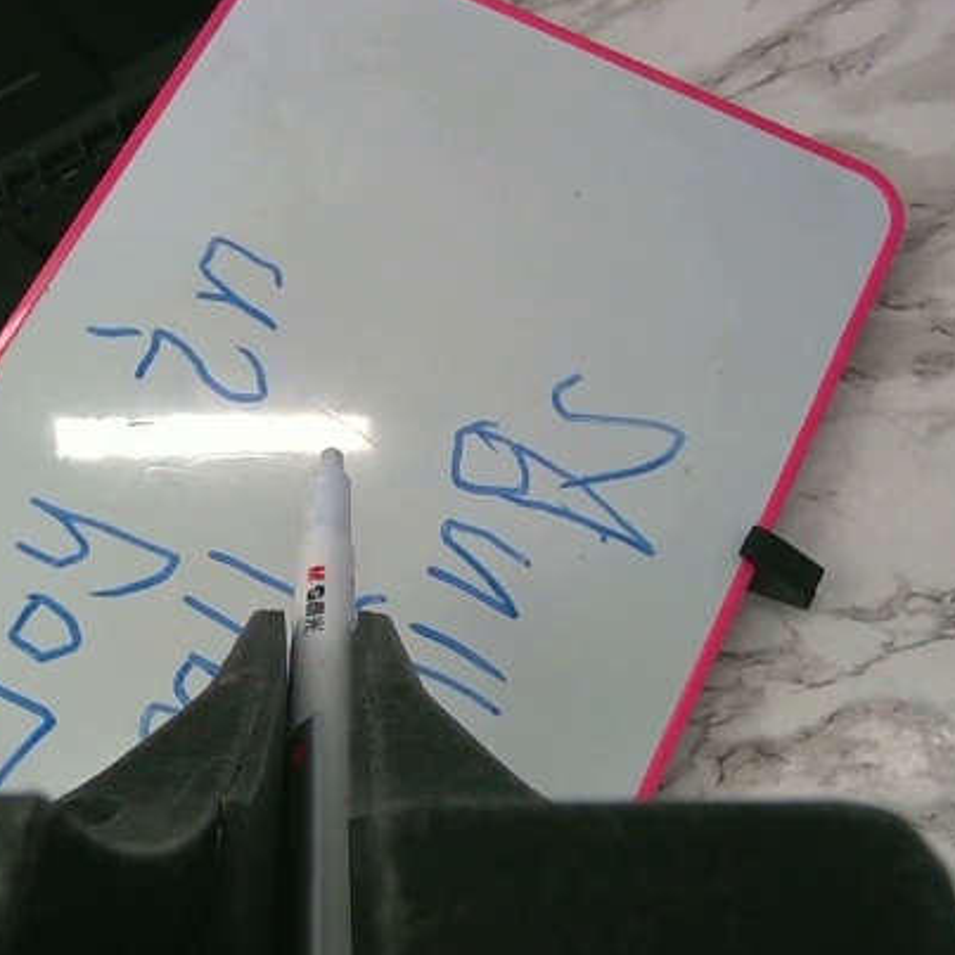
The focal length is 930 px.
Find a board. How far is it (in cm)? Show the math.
Position in the image: (418, 233)
Edge pixels: (2, 337), (714, 656)
Apparent size = sqrt((714 - 2)**2 + (656 - 337)**2) = 780 px
Physical size ~ 29.8 cm
Distance = focal length * physical size / apparent size = 930 * 29.8 / 780 = 35.5 cm
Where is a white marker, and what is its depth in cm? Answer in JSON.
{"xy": [323, 588], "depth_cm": 14.7}
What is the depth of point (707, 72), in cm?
47.5
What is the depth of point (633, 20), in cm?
51.1
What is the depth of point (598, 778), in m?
0.329
